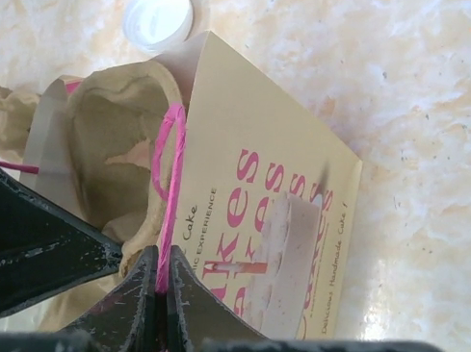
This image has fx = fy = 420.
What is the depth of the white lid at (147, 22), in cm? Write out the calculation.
Real size ≈ 9.4 cm
Edges: (124, 34), (189, 3)
Size in the image = √((189 − 124)² + (34 − 3)²) = 72 px
Depth = focal length × real size ÷ size in the image = 420 × 9.4 ÷ 72 = 54.8 cm
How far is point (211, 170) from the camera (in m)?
0.185
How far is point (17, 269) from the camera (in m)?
0.192
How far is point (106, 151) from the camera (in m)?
0.248
